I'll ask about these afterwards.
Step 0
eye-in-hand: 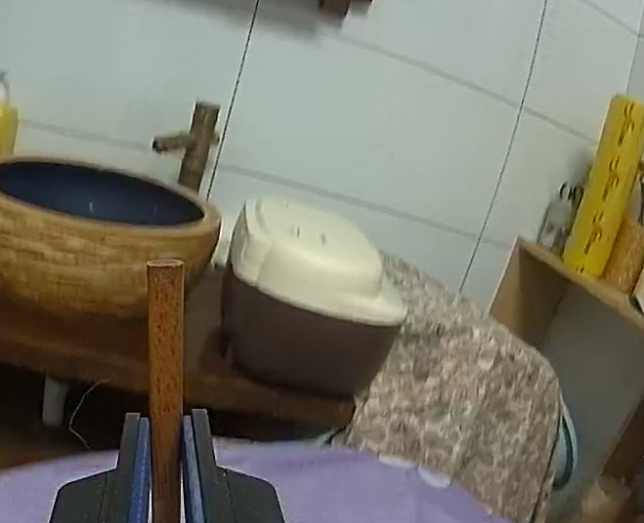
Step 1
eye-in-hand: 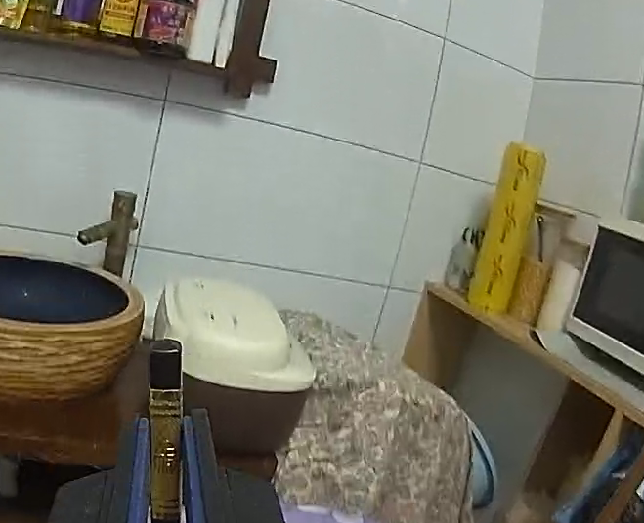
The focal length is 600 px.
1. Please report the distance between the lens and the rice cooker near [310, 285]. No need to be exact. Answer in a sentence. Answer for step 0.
Along the camera's viewing axis, the rice cooker near [310, 285] is 68 cm out.
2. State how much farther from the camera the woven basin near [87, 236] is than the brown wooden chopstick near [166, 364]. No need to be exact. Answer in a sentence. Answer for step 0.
Subtracting the depth of the brown wooden chopstick near [166, 364] from that of the woven basin near [87, 236] gives 54 cm.
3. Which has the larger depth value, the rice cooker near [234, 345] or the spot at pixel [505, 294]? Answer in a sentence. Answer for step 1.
Between the rice cooker near [234, 345] and the spot at pixel [505, 294], the object deeper in the scene is the spot at pixel [505, 294].
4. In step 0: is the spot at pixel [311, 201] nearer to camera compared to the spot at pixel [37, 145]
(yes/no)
No
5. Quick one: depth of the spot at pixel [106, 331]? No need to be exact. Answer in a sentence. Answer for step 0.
From the lens, the spot at pixel [106, 331] is about 71 cm away.
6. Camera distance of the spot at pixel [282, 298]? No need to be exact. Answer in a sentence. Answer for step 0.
The spot at pixel [282, 298] lies at roughly 68 cm from the camera.
